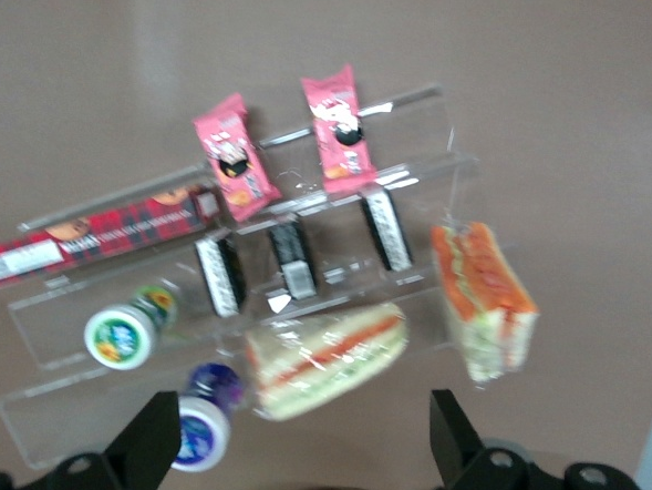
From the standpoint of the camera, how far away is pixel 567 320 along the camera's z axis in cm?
54.4

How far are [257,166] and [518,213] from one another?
32.1 cm

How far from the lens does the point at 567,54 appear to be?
1.594 feet

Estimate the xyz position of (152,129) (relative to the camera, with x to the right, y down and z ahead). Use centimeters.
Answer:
(-20.8, -13.8, 51.3)

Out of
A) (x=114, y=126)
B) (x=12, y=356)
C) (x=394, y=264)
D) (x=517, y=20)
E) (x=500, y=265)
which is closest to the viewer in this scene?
(x=500, y=265)

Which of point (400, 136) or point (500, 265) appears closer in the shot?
point (500, 265)

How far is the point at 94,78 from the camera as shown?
50.4 cm

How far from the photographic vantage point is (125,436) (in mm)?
109

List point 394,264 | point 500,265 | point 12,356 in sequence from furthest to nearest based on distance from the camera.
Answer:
point 12,356, point 394,264, point 500,265

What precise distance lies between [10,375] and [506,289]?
2.079 feet

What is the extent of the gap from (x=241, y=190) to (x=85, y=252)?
0.545ft

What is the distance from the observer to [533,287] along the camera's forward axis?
0.538 meters

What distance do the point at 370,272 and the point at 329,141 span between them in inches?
6.86

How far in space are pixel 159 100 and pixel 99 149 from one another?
3.79 inches

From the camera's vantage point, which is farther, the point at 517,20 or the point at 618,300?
the point at 618,300

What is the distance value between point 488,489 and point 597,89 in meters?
0.551

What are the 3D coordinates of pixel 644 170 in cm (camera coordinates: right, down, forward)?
(38.9, -9.1, 50.8)

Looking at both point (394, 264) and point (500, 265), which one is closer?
point (500, 265)

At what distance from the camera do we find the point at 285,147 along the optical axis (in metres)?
0.513

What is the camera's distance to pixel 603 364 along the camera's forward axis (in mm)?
553

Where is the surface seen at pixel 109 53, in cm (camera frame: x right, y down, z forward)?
(-25.2, -22.2, 49.9)

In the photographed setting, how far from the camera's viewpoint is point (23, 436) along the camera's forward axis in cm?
58.5

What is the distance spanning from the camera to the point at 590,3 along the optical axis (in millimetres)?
475
